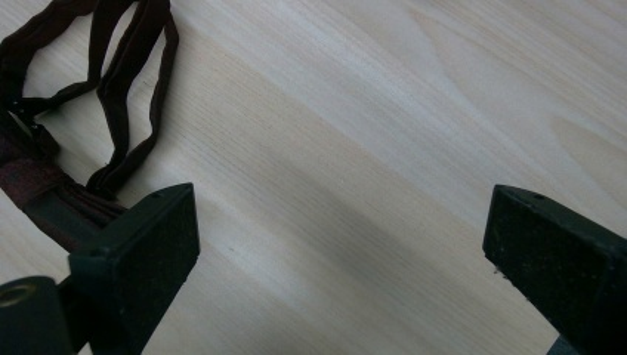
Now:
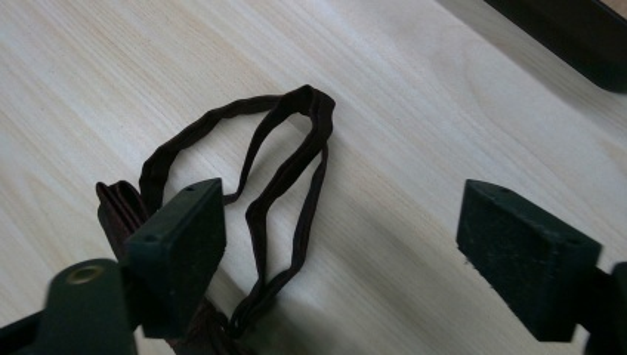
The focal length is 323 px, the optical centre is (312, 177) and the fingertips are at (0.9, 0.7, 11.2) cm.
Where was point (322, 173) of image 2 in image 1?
[171, 55]
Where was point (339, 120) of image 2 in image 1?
[184, 7]
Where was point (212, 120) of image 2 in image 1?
[61, 13]
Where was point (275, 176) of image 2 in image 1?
[116, 55]
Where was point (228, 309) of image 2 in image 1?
[82, 178]
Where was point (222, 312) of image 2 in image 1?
[76, 180]
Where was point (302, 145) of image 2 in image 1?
[133, 21]
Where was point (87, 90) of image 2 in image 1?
out of view
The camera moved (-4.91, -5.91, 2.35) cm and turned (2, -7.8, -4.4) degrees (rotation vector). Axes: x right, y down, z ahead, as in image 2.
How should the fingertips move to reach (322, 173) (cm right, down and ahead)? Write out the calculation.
Same point in image 1: (171, 55)
Lens distortion: small
With the camera's turn undone = (171, 55) rotated by (-2, 7.8, 4.4) degrees = (231, 65)
Shift in y = 65 - 173 = -108 px
Pixels from centre = 65 - 177 = -112 px
Depth = (focal length × move down - pixels from centre × move ahead) / shift = (323 × (-5.91) - (-112) × 2.35) / (-108) = (-1908.93 - (-263.2)) / (-108) = -1645.73 / (-108) = 15.2 cm
Right of the camera = (x - centre x) × depth / focal length = (322 - 312) × 15.2 / 323 = 0.5 cm
Down from the camera = (y - centre y) × depth / focal length = (173 - 177) × 15.2 / 323 = -0.2 cm
From the fingertips = (right, down, depth) - fingertips = (0.5, -0.2, 15.2) - (0.9, 0.7, 11.2) = (-0.4, -0.9, 4.0) cm
Would closing now pinch that exact spot? no
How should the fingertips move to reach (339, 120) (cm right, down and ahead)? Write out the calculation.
Same point in image 1: (184, 7)
Lens distortion: small
With the camera's turn undone = (184, 7) rotated by (-2, 7.8, 4.4) degrees = (246, 20)
Shift in y = 20 - 120 = -100 px
Pixels from centre = 20 - 177 = -157 px
Depth = (focal length × move down - pixels from centre × move ahead) / shift = (323 × (-5.91) - (-157) × 2.35) / (-100) = (-1908.93 - (-368.95)) / (-100) = -1539.98 / (-100) = 15.4 cm
Right of the camera = (x - centre x) × depth / focal length = (339 - 312) × 15.4 / 323 = 1.3 cm
Down from the camera = (y - centre y) × depth / focal length = (120 - 177) × 15.4 / 323 = -2.7 cm
From the fingertips = (right, down, depth) - fingertips = (1.3, -2.7, 15.4) - (0.9, 0.7, 11.2) = (0.4, -3.4, 4.2) cm
Would closing now pinch that exact spot? no
